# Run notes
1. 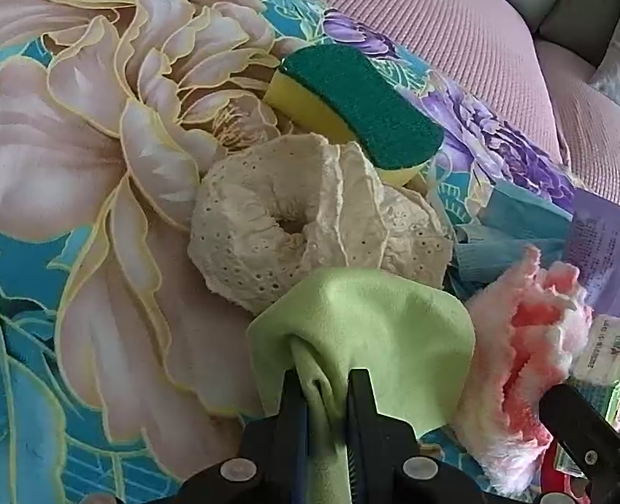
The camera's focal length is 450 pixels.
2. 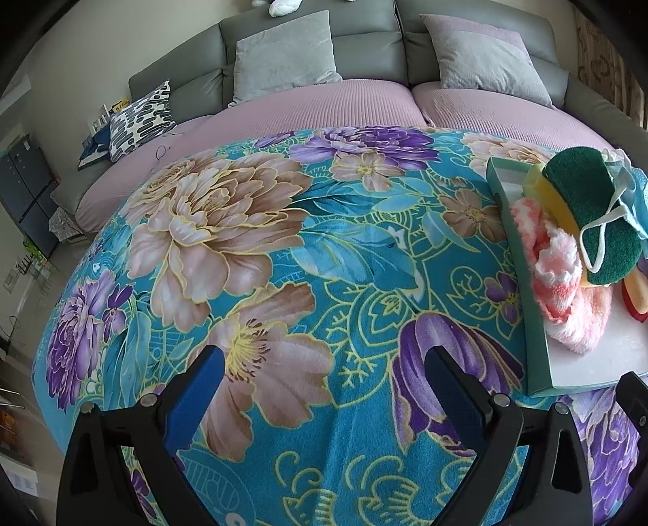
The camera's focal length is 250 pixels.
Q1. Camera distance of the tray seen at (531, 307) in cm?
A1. 11.8 centimetres

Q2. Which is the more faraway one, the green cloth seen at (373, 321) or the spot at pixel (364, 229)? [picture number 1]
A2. The spot at pixel (364, 229)

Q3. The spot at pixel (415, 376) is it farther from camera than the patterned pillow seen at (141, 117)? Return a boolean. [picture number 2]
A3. False

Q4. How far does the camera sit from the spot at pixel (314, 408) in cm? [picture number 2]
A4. 13.1 centimetres

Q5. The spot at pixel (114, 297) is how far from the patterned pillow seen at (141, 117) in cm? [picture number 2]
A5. 109.7 centimetres

